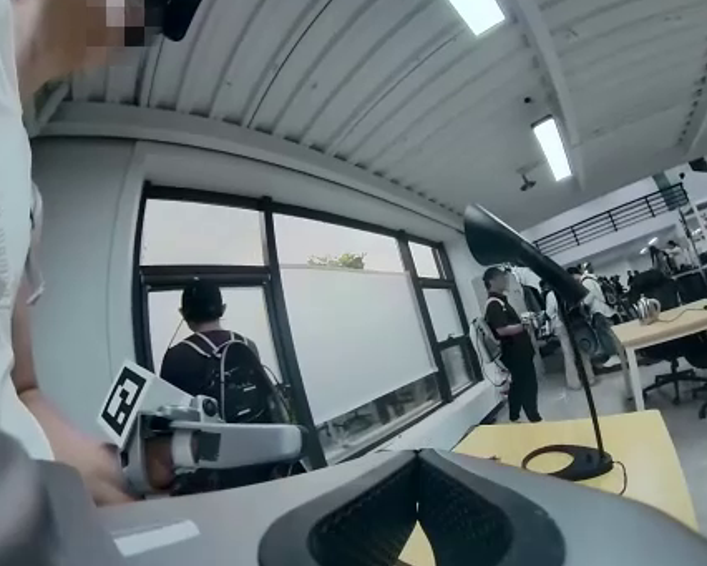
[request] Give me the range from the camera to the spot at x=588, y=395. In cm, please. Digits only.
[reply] 30.9
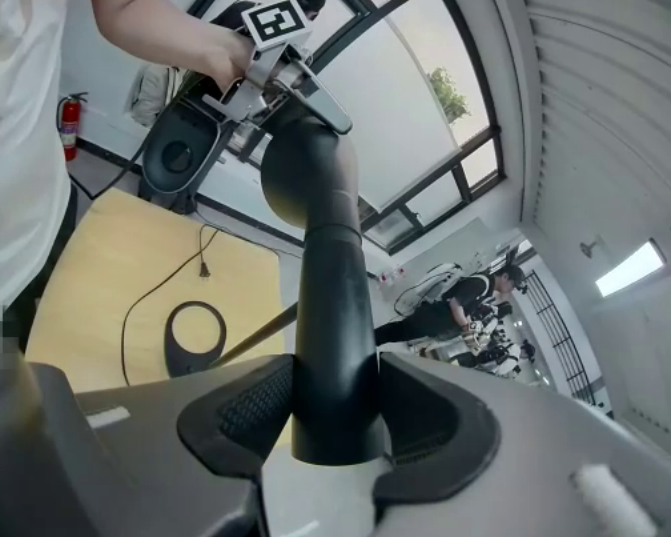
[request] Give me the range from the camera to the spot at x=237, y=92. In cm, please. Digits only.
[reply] 17.0
